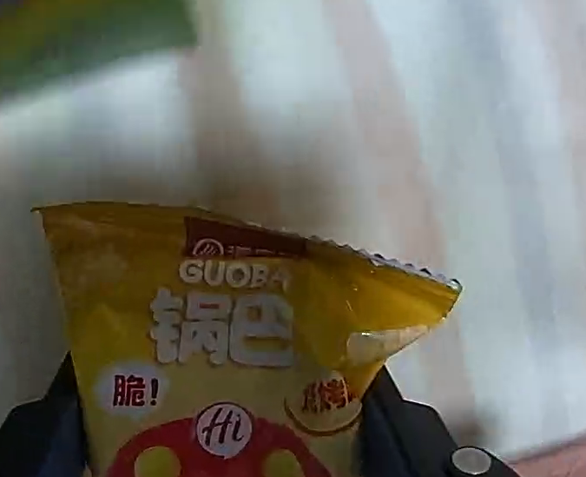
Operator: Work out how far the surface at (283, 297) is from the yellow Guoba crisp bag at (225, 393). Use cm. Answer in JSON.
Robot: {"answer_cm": 1.9}
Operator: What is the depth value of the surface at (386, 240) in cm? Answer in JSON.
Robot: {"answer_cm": 12.3}
